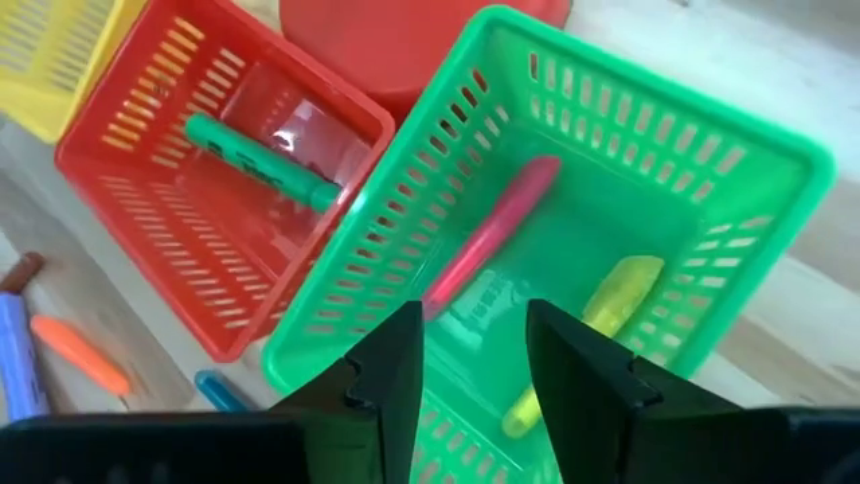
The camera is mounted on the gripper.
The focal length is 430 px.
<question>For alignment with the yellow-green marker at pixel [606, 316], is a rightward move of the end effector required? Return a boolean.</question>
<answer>true</answer>
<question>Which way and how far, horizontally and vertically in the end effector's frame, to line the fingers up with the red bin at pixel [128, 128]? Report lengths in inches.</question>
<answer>6.9 inches to the left / 1.3 inches up</answer>
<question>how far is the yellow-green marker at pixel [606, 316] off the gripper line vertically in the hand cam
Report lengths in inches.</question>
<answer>1.1 inches down</answer>
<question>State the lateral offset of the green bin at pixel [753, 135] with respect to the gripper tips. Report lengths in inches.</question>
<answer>2.9 inches to the right</answer>
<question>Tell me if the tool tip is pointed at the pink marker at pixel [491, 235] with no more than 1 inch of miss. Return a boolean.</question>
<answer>true</answer>
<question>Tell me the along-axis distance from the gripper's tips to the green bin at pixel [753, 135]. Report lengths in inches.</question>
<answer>0.8 inches</answer>
